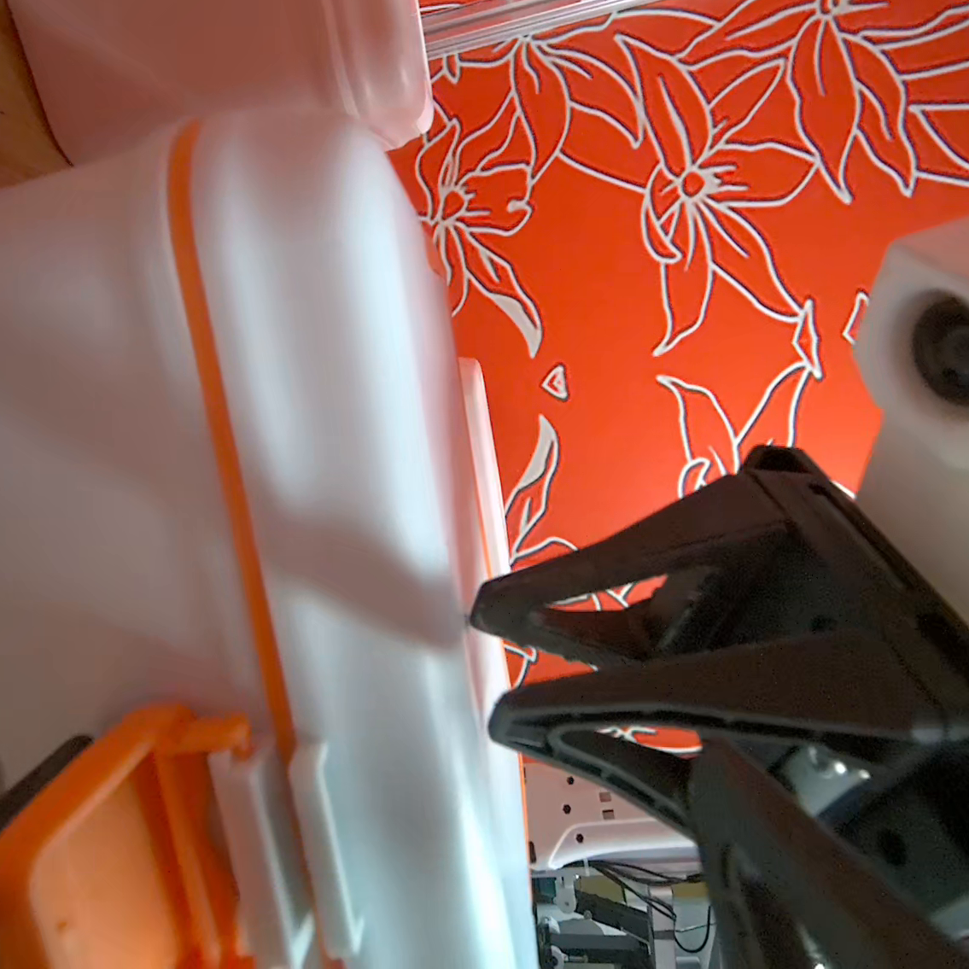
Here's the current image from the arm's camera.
**What lateral offset separates the orange latch located at 107,831 from the gripper's fingertips in inches? Leave out the unit. Positive means right.**
-1.5

